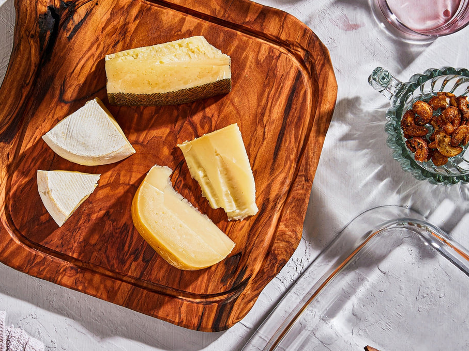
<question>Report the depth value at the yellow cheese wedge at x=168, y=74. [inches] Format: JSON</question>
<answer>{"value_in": 19.4}</answer>
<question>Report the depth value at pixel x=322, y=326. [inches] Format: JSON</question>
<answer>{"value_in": 21.0}</answer>
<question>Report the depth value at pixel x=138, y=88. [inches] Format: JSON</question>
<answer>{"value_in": 19.5}</answer>
